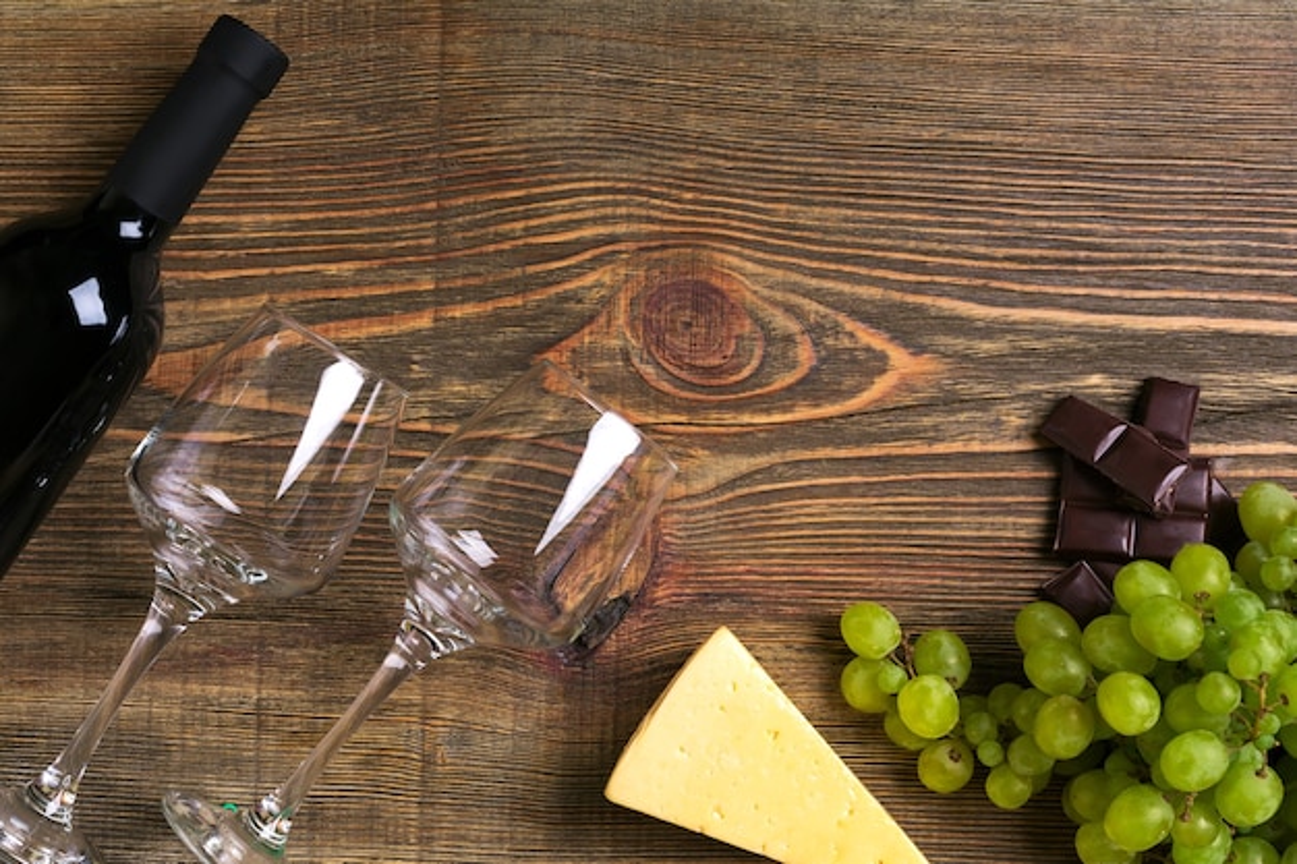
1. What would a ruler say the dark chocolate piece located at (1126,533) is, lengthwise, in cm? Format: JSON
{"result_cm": 5.7}
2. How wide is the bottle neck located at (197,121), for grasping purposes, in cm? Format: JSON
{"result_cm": 2.7}
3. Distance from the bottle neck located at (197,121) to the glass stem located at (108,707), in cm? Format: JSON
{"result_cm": 21.2}
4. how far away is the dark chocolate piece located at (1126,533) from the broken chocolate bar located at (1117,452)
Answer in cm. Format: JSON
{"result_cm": 3.1}
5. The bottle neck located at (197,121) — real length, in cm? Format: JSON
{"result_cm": 6.9}
